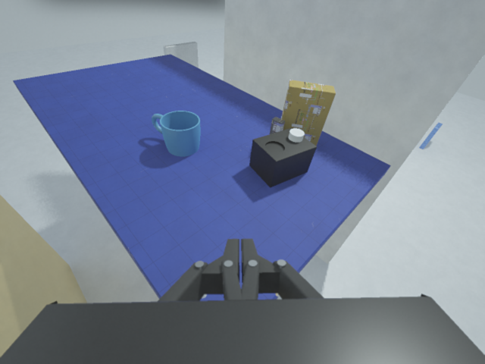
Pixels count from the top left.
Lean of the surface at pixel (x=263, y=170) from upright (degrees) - 0°
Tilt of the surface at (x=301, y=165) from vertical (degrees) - 0°
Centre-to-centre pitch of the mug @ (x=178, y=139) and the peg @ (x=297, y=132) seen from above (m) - 0.230 m
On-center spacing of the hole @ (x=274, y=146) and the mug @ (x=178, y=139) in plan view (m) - 0.196 m
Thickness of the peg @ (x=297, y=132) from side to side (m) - 0.027 m
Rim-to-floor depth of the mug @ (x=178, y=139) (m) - 0.058 m
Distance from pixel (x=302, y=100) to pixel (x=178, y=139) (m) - 0.262 m
